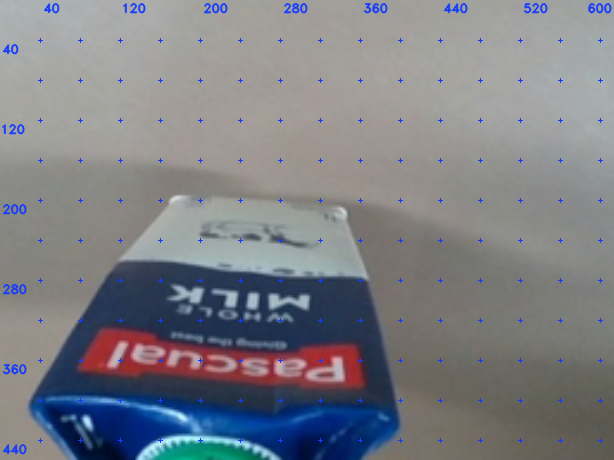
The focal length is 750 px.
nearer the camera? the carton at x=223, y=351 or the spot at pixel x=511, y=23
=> the carton at x=223, y=351
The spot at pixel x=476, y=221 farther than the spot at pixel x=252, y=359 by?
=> approximately 25.0 cm
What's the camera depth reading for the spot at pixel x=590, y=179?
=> approximately 39.8 cm
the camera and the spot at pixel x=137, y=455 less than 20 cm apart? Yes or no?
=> yes
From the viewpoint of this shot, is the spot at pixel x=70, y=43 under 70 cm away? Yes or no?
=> yes
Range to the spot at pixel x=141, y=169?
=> approximately 38.1 cm
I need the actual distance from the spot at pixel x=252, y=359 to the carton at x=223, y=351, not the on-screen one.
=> approximately 0.6 cm
